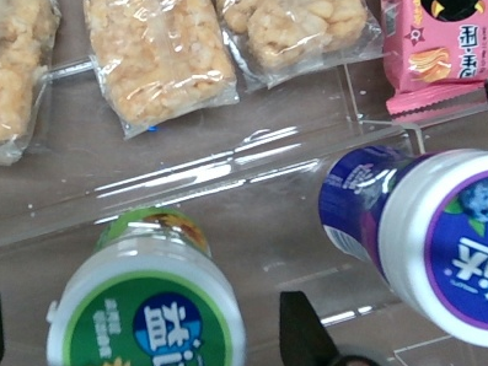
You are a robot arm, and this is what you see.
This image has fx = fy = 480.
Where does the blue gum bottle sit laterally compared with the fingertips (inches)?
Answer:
right 3.5
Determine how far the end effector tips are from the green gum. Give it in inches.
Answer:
1.2
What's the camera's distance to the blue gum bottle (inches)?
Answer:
5.1
